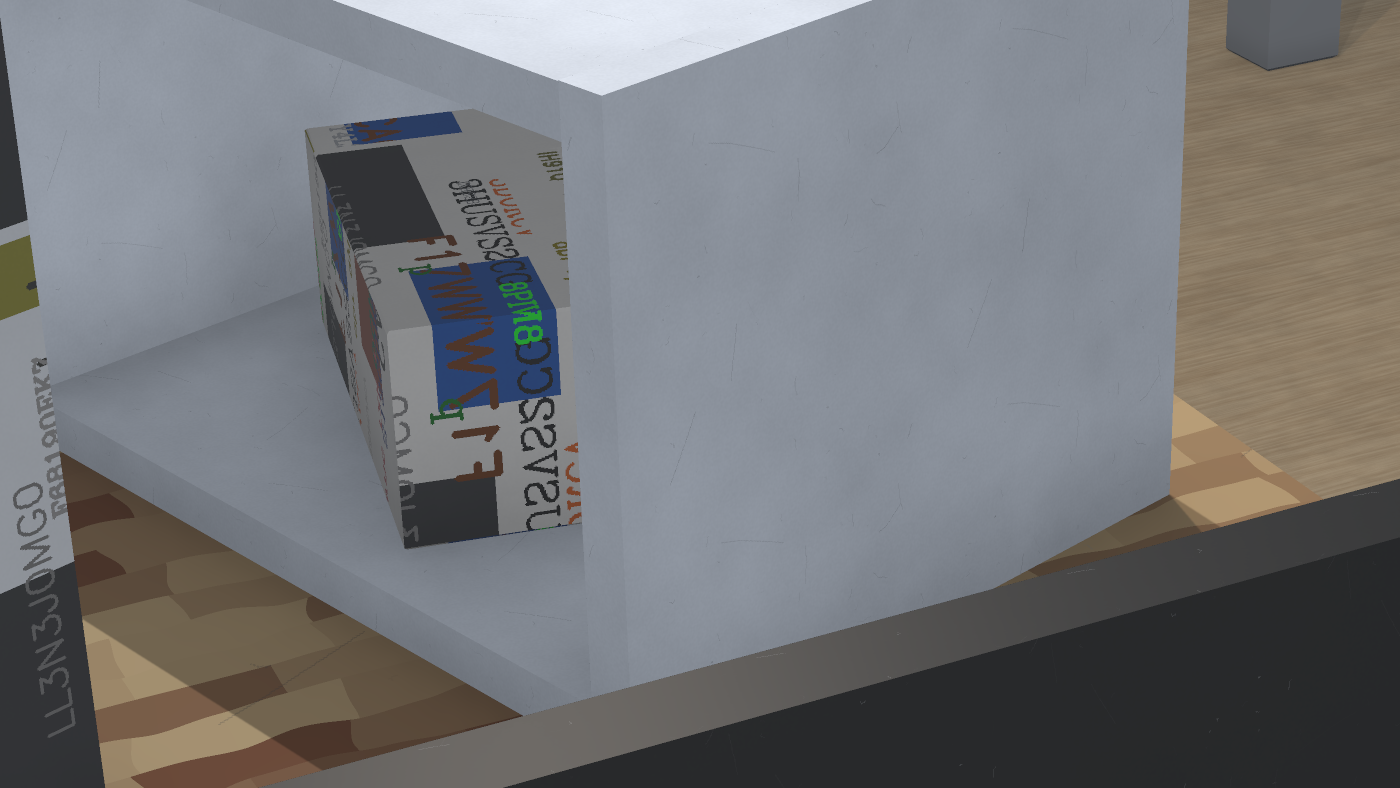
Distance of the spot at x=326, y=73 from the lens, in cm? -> The camera sees the spot at x=326, y=73 at a depth of 96.8 centimetres.
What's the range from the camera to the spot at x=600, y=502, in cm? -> The spot at x=600, y=502 is at a depth of 72.8 centimetres.
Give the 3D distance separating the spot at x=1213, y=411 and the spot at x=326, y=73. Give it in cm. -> The actual distance between the spot at x=1213, y=411 and the spot at x=326, y=73 is close to 191.0 centimetres.
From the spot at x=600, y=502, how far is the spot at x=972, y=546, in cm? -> As the crow flies, the spot at x=600, y=502 to the spot at x=972, y=546 is 13.4 centimetres.
